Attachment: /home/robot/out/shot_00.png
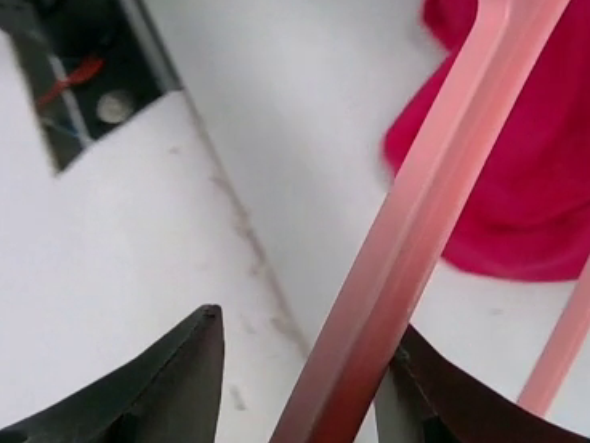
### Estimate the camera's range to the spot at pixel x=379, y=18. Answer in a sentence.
Seen from the camera, the spot at pixel x=379, y=18 lies at a depth of 45.2 cm.

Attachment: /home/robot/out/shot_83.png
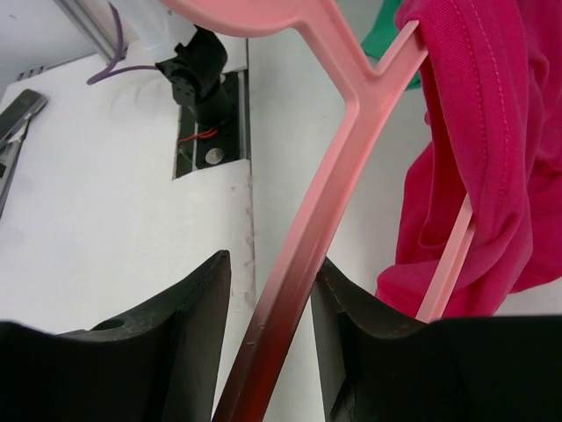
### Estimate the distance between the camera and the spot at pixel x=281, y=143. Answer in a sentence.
In camera coordinates, the spot at pixel x=281, y=143 has a depth of 51.1 cm.

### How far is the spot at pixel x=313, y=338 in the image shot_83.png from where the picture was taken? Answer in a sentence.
Seen from the camera, the spot at pixel x=313, y=338 in the image shot_83.png lies at a depth of 37.2 cm.

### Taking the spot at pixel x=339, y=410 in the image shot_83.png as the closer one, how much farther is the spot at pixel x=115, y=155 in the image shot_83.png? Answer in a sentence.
Behind the spot at pixel x=339, y=410 in the image shot_83.png, at a greater camera distance, sits the spot at pixel x=115, y=155 in the image shot_83.png, by 53.6 cm.

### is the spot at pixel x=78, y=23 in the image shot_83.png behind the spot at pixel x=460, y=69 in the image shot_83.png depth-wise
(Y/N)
Y.

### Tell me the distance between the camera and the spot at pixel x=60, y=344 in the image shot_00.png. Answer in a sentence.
In camera coordinates, the spot at pixel x=60, y=344 in the image shot_00.png has a depth of 47.7 cm.

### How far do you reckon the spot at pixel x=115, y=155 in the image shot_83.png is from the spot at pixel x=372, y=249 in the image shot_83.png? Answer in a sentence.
From the spot at pixel x=115, y=155 in the image shot_83.png to the spot at pixel x=372, y=249 in the image shot_83.png it is 47.4 cm.

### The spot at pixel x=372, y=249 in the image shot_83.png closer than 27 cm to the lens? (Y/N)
N.

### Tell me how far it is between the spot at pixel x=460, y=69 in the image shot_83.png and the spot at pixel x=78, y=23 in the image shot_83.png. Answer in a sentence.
The real-world distance between the spot at pixel x=460, y=69 in the image shot_83.png and the spot at pixel x=78, y=23 in the image shot_83.png is approximately 79.9 cm.

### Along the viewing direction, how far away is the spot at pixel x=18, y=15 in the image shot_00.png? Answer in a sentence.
Looking through the camera, the spot at pixel x=18, y=15 in the image shot_00.png is about 46.2 cm away.

